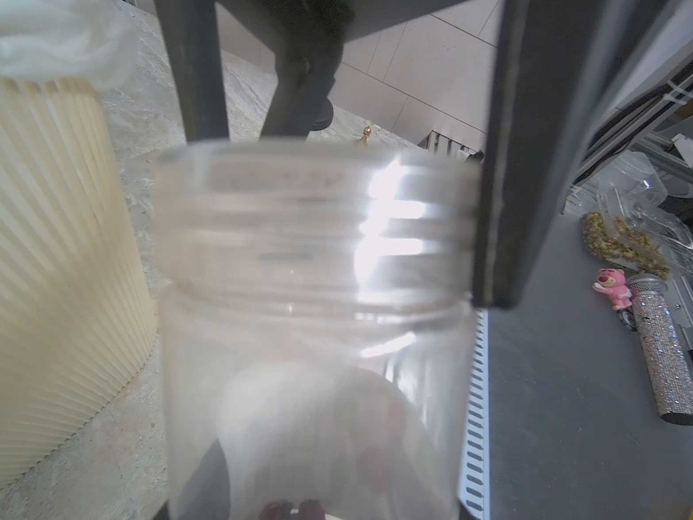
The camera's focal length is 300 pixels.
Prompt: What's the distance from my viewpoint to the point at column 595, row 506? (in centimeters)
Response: 35.5 centimeters

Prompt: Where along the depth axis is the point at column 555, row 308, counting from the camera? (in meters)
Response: 0.511 meters

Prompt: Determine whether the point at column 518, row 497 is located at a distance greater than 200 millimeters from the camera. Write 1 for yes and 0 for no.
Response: 1

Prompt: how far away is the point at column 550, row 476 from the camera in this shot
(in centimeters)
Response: 35.6 centimeters

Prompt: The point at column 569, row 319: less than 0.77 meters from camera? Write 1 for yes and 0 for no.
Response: 1

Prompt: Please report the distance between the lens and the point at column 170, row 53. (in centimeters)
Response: 7.9 centimeters

